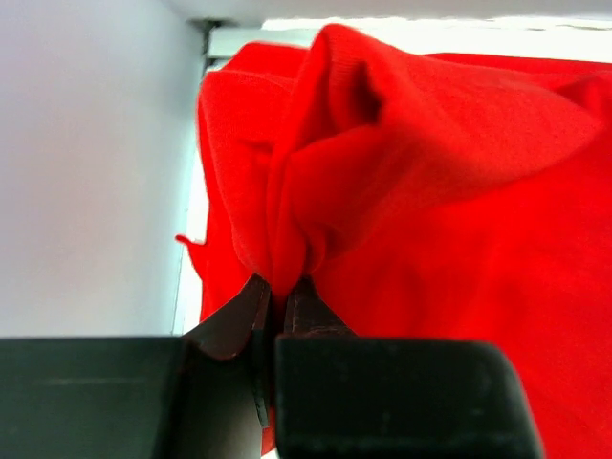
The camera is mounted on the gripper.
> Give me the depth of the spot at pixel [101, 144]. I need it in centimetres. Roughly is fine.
23 centimetres
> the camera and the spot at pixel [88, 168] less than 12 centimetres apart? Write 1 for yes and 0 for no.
0
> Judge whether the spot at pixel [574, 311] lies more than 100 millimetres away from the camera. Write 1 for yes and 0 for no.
1
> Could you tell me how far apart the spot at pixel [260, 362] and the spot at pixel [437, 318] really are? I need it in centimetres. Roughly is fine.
12 centimetres
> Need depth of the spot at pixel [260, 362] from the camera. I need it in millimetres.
84 millimetres
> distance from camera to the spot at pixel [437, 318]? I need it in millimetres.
174 millimetres
